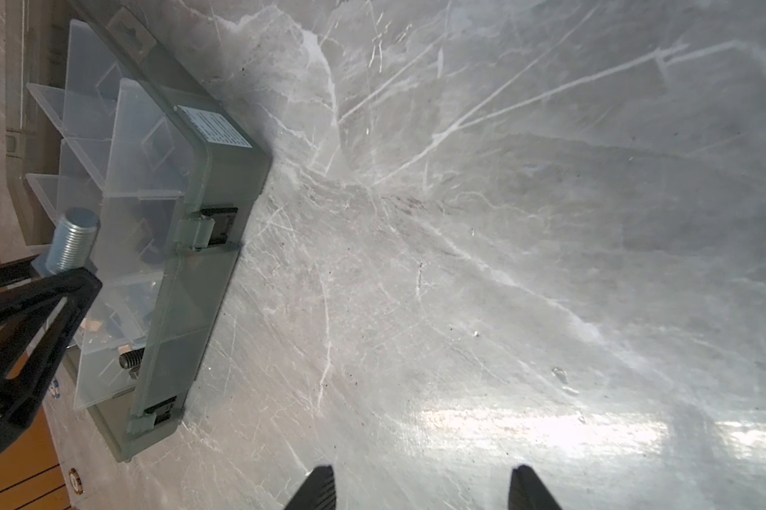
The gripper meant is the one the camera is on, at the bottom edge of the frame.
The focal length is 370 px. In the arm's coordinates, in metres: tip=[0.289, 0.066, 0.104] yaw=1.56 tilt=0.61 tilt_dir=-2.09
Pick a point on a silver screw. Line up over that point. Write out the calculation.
Silver screw: at (77, 228)
Where the gripper would land: (521, 357)
Offset right in the image ~ -0.202 m
Offset up in the image ~ 0.055 m
Image right, in the arm's axes = (cos(yaw), sin(yaw)) = (cos(1.56), sin(1.56)) = (0.011, 1.000)
Image up, in the arm's axes = (-sin(yaw), cos(yaw)) = (-1.000, 0.011)
Move = offset right * image right + offset up * image up = -0.202 * (0.011, 1.000) + 0.055 * (-1.000, 0.011) = (-0.057, -0.201) m
Goal = tip + move = (0.289, 0.066) + (-0.057, -0.201) = (0.232, -0.135) m
Length of the move = sqrt((-0.057)**2 + (-0.201)**2) = 0.209 m
Already lined up (within 0.02 m)? 0.209 >= 0.02, so no
